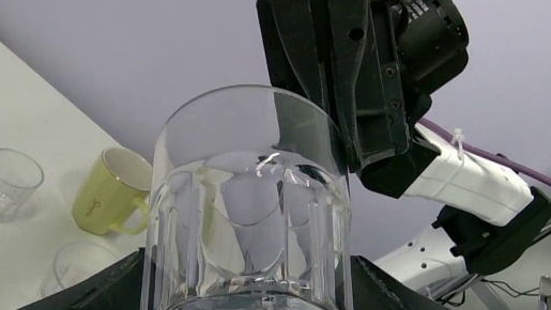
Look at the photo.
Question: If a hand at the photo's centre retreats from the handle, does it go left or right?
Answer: right

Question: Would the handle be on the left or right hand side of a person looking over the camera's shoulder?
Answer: left

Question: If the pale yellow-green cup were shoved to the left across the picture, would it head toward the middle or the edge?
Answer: the edge

